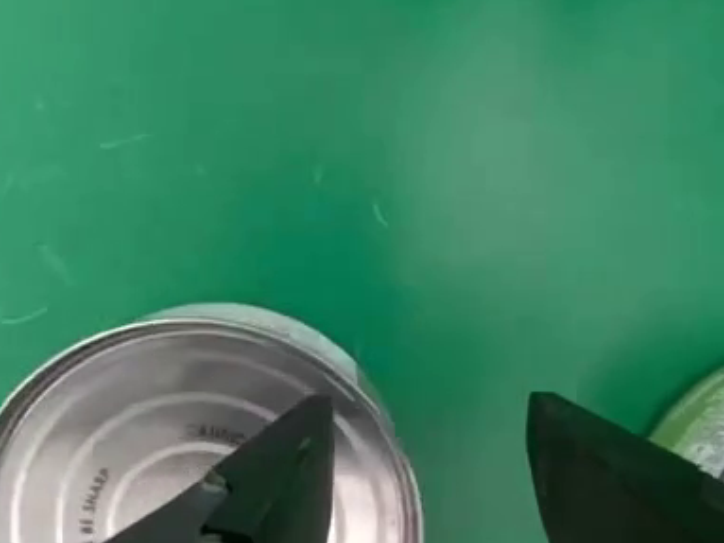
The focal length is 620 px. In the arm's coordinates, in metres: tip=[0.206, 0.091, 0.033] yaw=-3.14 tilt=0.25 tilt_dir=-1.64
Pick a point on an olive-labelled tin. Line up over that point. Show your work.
Olive-labelled tin: pixel (123, 419)
Going straight down, the gripper lands at: (404, 383)
Error right in the picture ~ -0.055 m
Error up in the picture ~ -0.001 m
Picture right, in the arm's axes = (cos(yaw), sin(yaw)) = (cos(-3.14), sin(-3.14)) = (-1.000, -0.002)
Picture up, in the arm's axes = (-sin(yaw), cos(yaw)) = (0.002, -1.000)
Move = error right * picture right + error up * picture up = -0.055 * (-1.000, -0.002) + (-0.001) * (0.002, -1.000) = (0.055, 0.001) m
Goal = tip + move = (0.206, 0.091) + (0.055, 0.001) = (0.261, 0.092) m
Distance to move = sqrt(0.055**2 + 0.001**2) = 0.055 m
Already lined up (within 0.02 m)? 0.055 >= 0.02, so no
